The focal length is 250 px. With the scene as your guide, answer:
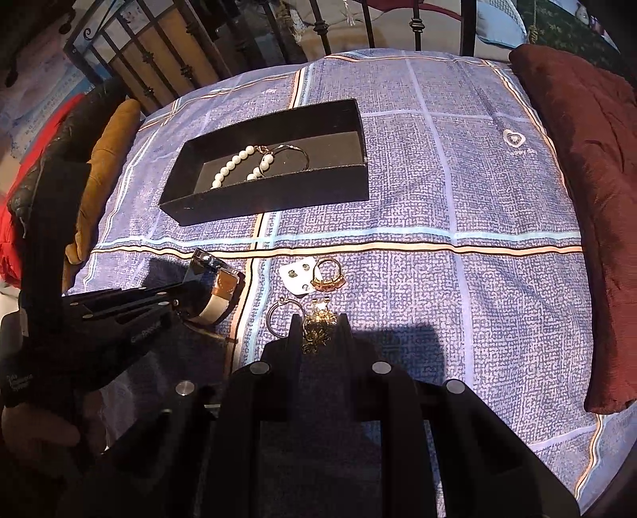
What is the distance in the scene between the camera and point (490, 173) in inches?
6.89

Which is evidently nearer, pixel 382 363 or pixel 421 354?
pixel 382 363

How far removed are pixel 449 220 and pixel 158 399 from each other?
0.281 meters

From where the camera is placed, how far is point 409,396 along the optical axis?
0.208ft

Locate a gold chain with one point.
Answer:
(319, 330)

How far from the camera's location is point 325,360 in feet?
0.484

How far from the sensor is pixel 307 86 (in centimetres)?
28.4

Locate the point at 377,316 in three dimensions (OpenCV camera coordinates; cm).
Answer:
(3.8, 3.8, 15.1)

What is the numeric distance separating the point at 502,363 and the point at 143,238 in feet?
1.180

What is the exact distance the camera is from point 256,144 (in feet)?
0.811

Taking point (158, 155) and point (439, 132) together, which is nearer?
point (439, 132)

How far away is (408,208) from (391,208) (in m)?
0.014

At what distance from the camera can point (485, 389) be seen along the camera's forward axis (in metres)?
0.109

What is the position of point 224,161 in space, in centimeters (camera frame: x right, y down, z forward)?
(-10.9, -11.2, 25.8)

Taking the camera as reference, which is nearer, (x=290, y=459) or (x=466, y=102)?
(x=290, y=459)

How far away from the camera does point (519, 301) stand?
0.415ft

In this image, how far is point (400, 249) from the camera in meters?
0.168

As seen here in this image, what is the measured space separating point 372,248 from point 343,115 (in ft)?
0.459
